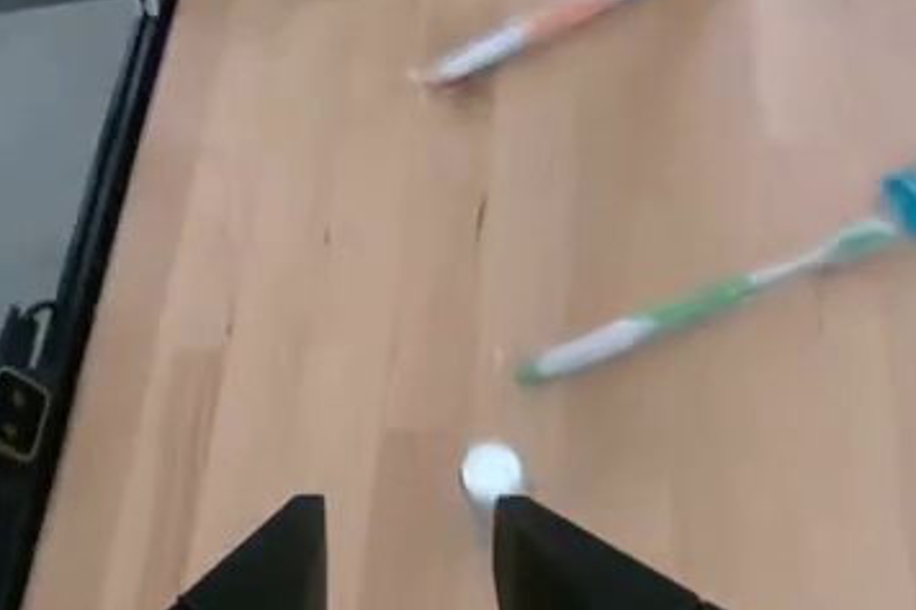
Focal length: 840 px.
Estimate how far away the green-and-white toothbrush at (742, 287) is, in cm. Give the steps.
Actual span ≈ 18.6 cm
Endpoints: (517, 378), (894, 226)
Apparent span = √((894 - 517)² + (378 - 226)²) = 406 px
Depth = focal length · actual span / apparent span = 840 · 18.6 / 406 = 38.5 cm
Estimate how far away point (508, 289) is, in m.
0.442
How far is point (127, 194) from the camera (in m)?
0.543
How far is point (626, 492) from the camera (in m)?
0.387
